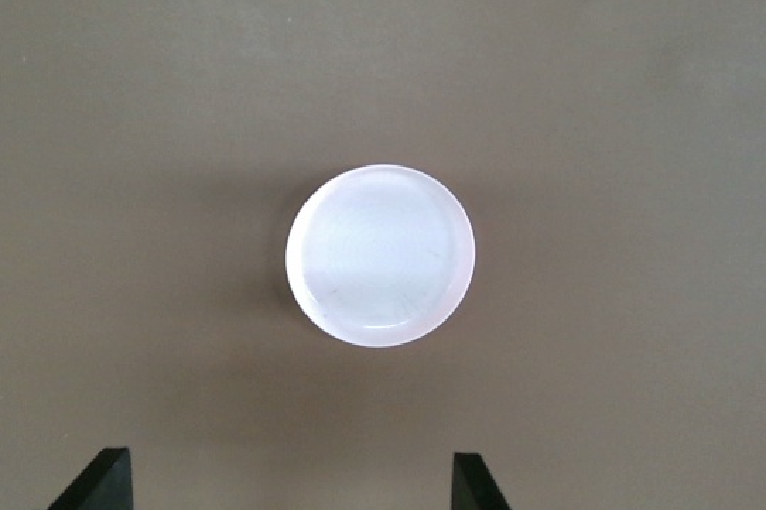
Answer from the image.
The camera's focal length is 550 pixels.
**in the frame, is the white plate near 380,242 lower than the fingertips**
no

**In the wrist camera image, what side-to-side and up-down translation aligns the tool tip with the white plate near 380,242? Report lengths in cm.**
right 6.2, then up 3.9

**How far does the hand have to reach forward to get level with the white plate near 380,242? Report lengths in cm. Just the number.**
39.0

